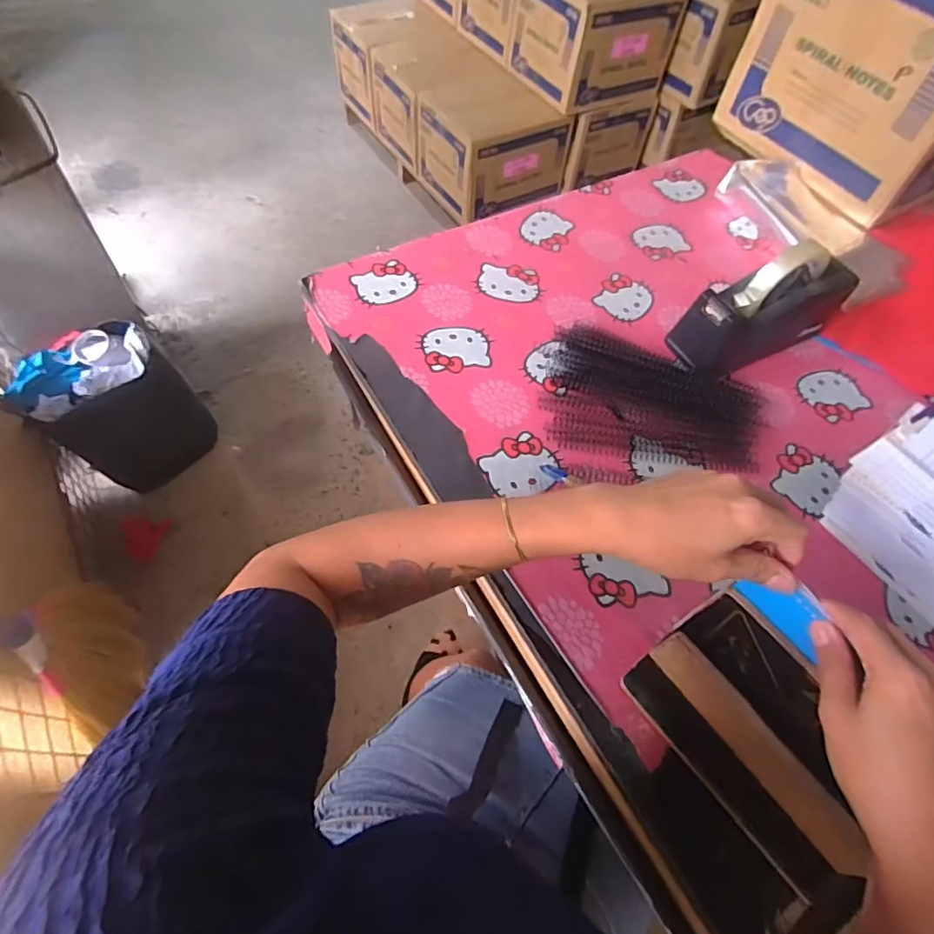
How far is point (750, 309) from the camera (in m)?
0.605
